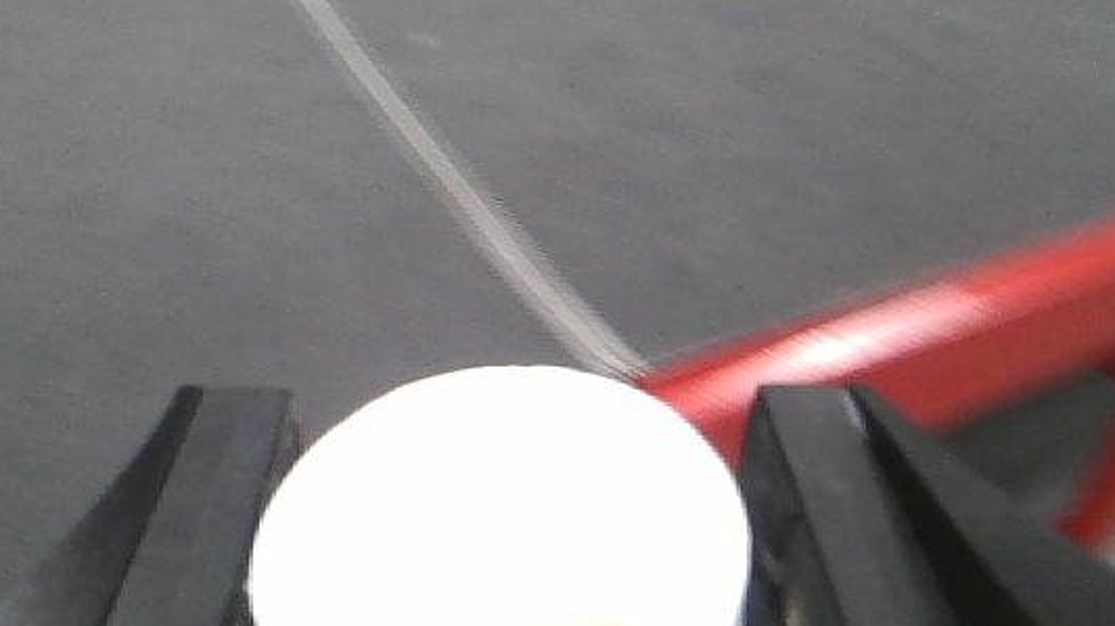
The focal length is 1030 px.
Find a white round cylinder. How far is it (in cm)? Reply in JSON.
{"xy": [490, 503], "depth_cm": 11.7}
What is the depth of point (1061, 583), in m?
0.08
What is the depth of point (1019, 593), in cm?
7.7
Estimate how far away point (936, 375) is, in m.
0.54
